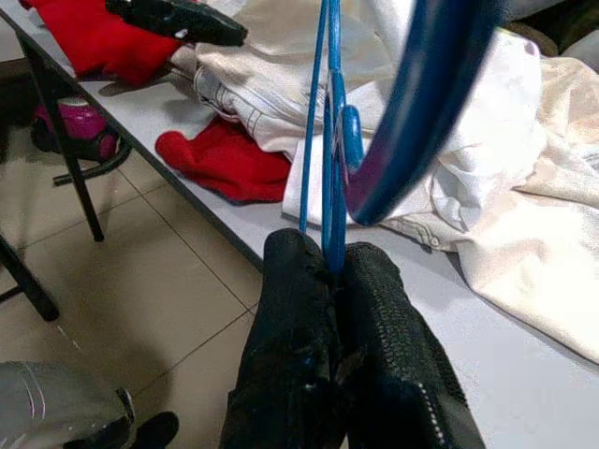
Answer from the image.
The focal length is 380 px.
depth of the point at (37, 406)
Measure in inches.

roughly 15.1 inches

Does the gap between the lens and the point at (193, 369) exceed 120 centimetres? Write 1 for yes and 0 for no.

0

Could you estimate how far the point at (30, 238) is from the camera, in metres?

roughly 1.127 metres

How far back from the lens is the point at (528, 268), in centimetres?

roughly 28.8 centimetres

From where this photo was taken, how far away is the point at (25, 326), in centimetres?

roughly 94.4 centimetres

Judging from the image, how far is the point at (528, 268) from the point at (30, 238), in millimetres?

roughly 1301 millimetres

